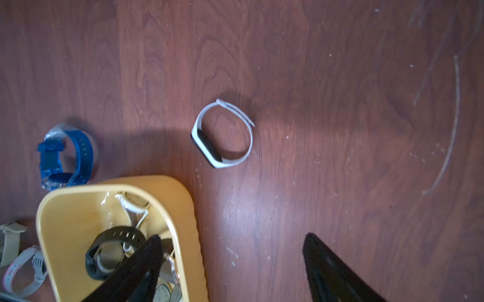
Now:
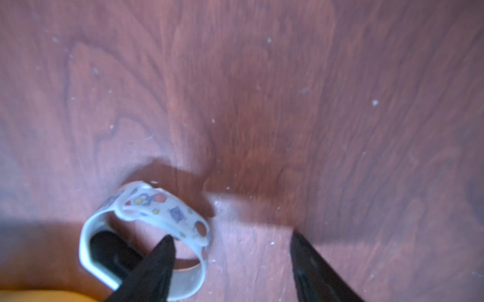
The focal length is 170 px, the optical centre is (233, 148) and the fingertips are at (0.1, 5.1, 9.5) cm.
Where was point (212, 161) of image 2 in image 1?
[257, 88]
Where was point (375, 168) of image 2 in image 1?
[336, 86]
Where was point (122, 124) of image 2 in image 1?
[218, 72]
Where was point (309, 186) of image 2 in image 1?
[305, 99]
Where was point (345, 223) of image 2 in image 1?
[326, 121]
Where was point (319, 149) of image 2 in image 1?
[308, 79]
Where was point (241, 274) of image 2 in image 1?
[269, 162]
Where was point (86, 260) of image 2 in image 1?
[194, 136]
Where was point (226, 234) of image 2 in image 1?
[262, 132]
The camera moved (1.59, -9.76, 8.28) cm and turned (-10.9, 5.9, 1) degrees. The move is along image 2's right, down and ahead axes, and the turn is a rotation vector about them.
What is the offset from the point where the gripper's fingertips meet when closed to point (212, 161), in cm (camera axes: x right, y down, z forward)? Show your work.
Match in image 1: (257, 88)
Lens distortion: small, but non-square pixels can throw off triangulation
Estimated depth ≈ 8.3 cm
Right of the camera = (x − centre x) × depth ÷ focal length = (212 − 233) × 8.3 ÷ 170 = -1.0 cm
Down from the camera = (y − centre y) × depth ÷ focal length = (161 − 148) × 8.3 ÷ 170 = 0.6 cm
From the fingertips = (right, down, depth) − fingertips = (-1.0, 0.6, 8.3) − (0.1, 5.1, 9.5) = (-1.1, -4.5, -1.2) cm
Between the fingers? no
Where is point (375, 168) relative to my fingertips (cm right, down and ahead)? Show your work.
Match in image 1: (336, 86)
Lens distortion: small
Corrected for the turn = (336, 86) rotated by (10.9, -5.9, -1) degrees = (320, 49)
Shift in y = 49 − 168 = -119 px
Pixels from centre = 49 − 148 = -99 px
Depth = (focal length × move down − pixels from centre × move ahead) ÷ shift = (170 × (-9.76) − (-99) × 8.28) ÷ (-119) = (-1659.2 − (-819.72)) ÷ (-119) = -839.48 ÷ (-119) = 7.1 cm
Right of the camera = (x − centre x) × depth ÷ focal length = (375 − 233) × 7.1 ÷ 170 = 5.9 cm
Down from the camera = (y − centre y) × depth ÷ focal length = (168 − 148) × 7.1 ÷ 170 = 0.8 cm
From the fingertips = (right, down, depth) − fingertips = (5.9, 0.8, 7.1) − (0.1, 5.1, 9.5) = (5.8, -4.3, -2.4) cm
Between the fingers? no
